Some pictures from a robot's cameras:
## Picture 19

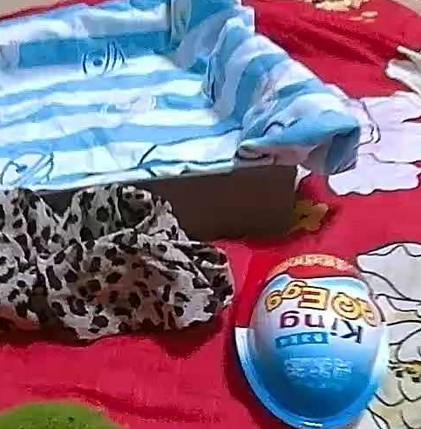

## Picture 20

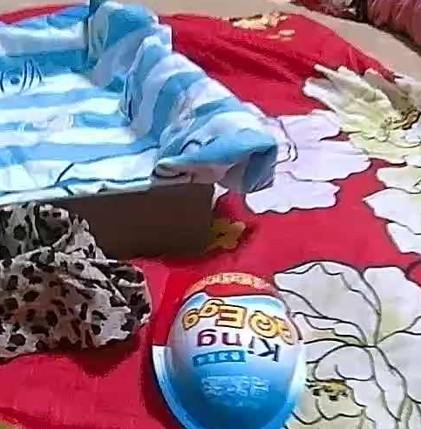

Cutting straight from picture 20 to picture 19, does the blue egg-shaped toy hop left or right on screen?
right
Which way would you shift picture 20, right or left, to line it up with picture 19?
right
